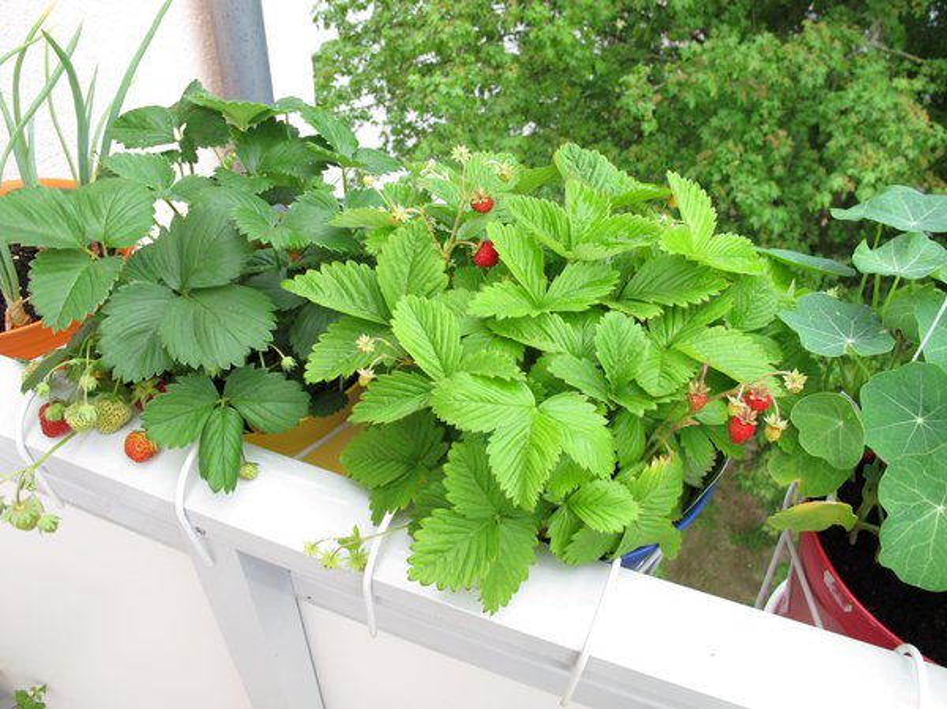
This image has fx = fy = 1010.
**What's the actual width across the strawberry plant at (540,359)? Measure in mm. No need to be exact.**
approx. 382 millimetres

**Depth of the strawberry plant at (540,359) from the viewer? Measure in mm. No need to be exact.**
approx. 821 millimetres

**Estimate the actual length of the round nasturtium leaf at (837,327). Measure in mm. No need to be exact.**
approx. 97 millimetres

